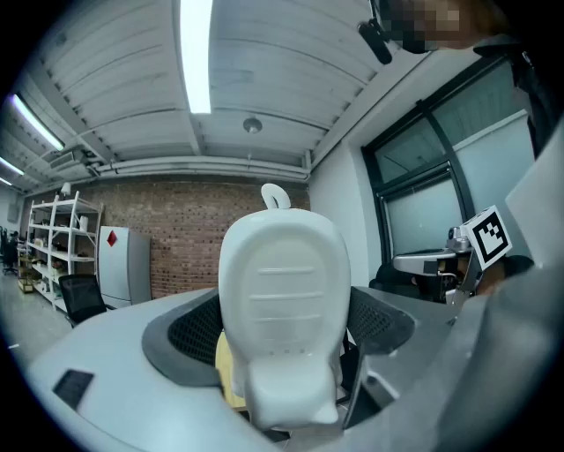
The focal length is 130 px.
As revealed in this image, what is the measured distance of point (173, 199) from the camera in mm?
1658

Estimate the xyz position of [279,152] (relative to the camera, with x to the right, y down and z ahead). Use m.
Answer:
(-0.074, -1.204, 2.061)

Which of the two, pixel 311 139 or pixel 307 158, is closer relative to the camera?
pixel 311 139

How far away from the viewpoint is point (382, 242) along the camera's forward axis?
4.215 ft

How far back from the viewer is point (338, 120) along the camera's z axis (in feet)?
4.61

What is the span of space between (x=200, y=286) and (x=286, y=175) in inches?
82.95

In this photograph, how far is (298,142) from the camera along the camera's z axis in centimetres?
185.7

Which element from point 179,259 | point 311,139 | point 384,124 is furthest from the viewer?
point 311,139

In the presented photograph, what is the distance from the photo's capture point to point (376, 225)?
1.33 m

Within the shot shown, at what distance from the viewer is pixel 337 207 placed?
5.617 feet

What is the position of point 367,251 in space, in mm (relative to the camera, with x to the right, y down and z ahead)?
(862, 276, 1230)

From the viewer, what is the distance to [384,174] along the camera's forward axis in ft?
4.83

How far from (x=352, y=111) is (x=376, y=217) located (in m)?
1.28

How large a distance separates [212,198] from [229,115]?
1.18 metres

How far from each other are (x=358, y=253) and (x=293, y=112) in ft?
5.97

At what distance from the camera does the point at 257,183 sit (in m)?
2.17

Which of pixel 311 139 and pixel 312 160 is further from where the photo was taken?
pixel 312 160
